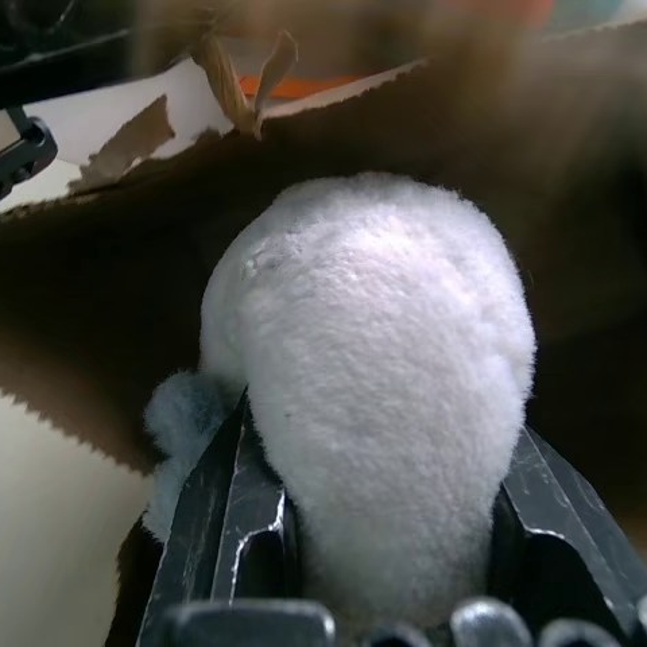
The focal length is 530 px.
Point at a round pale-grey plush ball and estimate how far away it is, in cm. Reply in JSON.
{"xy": [372, 378], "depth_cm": 6.0}
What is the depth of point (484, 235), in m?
0.07
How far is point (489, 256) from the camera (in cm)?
6.9
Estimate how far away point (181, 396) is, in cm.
9.3
